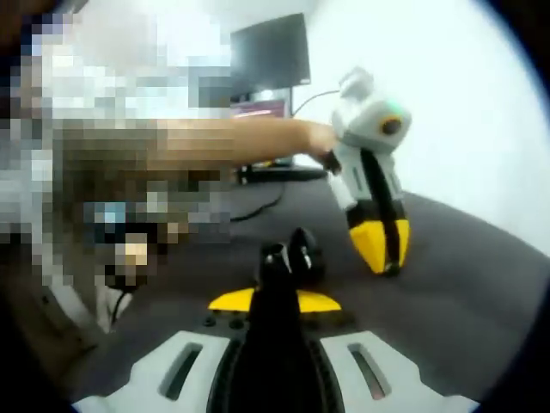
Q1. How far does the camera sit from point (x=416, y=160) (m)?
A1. 0.507m

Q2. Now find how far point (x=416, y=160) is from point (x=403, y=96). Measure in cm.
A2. 25.6cm

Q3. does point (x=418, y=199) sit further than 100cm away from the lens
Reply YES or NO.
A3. NO

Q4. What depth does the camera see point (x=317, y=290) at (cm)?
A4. 12.8cm

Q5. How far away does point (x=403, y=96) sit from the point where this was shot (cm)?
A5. 47.1cm

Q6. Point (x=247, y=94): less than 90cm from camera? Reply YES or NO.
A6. YES

